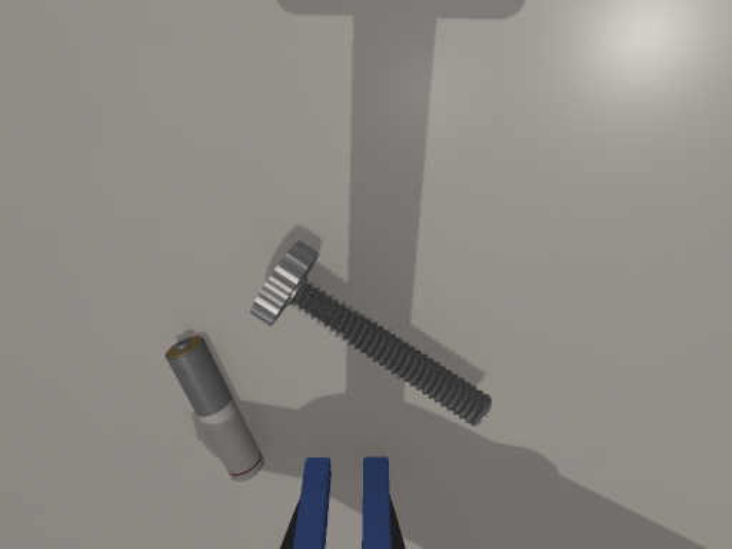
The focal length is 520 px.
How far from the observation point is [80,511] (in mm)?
201

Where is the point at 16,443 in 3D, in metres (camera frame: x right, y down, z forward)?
(-0.128, 0.062, 0.190)

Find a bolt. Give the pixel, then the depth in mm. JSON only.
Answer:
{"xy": [365, 335], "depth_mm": 112}

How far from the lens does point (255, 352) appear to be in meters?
0.139

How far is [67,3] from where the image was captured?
107 millimetres

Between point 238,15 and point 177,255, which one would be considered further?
point 177,255

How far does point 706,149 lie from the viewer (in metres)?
0.089

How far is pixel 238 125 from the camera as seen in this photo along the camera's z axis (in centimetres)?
11.0

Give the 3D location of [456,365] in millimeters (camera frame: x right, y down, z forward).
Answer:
(22, 22, 124)

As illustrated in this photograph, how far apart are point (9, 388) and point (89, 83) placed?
11.7cm

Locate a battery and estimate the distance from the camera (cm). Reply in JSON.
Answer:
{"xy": [215, 408], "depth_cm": 13.9}

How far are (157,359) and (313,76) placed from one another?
3.70 inches

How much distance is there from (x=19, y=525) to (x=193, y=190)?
19.3cm

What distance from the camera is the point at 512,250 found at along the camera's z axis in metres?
0.107

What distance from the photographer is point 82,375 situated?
0.532 ft

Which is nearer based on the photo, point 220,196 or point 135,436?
point 220,196

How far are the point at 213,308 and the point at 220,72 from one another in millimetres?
59

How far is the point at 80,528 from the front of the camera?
20.7 centimetres

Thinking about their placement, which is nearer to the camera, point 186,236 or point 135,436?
point 186,236
